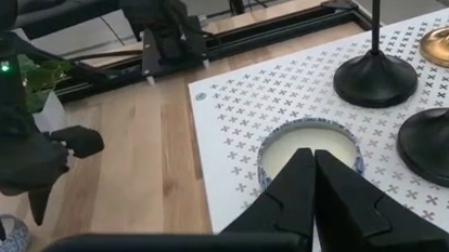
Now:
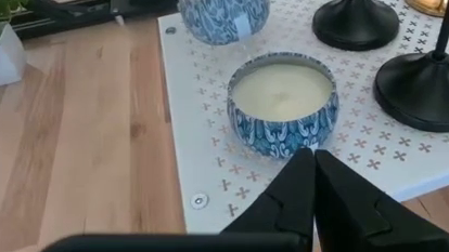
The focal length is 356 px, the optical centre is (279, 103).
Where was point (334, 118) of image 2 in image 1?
hidden
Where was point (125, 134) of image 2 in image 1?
[158, 193]
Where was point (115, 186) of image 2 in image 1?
hidden
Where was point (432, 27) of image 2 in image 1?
out of view
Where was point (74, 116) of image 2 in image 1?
[110, 175]
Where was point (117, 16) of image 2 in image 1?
[148, 77]
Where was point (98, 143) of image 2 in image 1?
[133, 202]
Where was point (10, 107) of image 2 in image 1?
hidden
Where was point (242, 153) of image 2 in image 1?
hidden
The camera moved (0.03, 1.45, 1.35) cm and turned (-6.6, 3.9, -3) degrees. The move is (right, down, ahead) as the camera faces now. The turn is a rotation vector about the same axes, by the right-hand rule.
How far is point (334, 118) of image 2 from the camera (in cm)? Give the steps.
In image 1: hidden, so can't triangulate
Depth by eye ≈ 18.7 cm
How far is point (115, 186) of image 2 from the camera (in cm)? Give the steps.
In image 1: hidden, so can't triangulate
Depth by eye ≈ 37.5 cm
